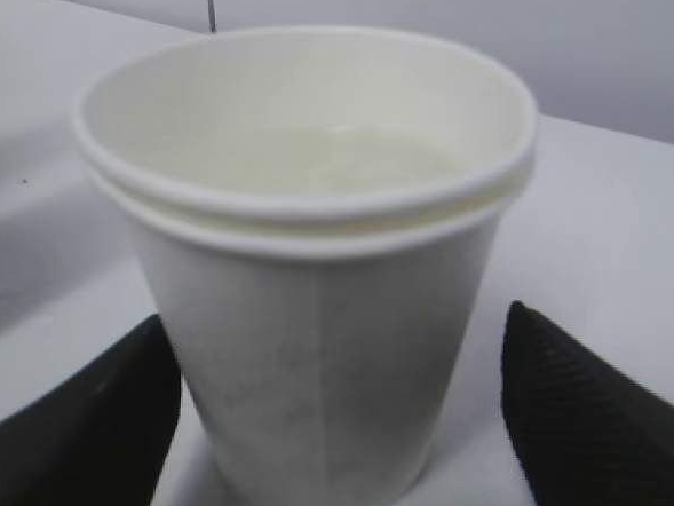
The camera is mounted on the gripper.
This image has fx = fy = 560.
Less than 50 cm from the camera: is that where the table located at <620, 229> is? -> yes
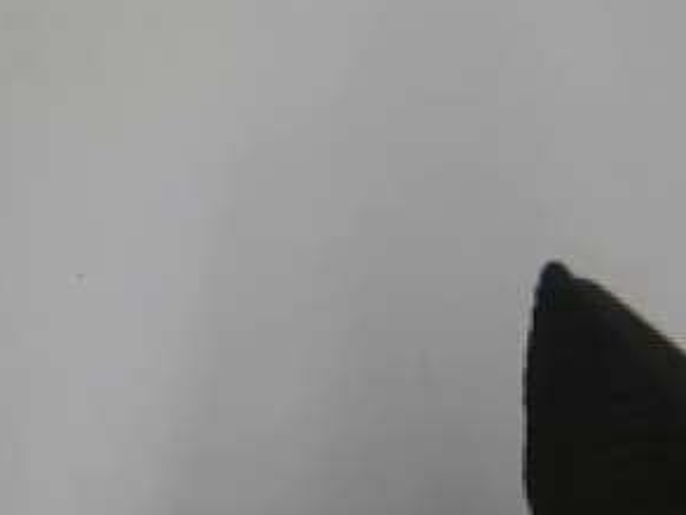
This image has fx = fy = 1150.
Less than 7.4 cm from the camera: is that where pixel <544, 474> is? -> no
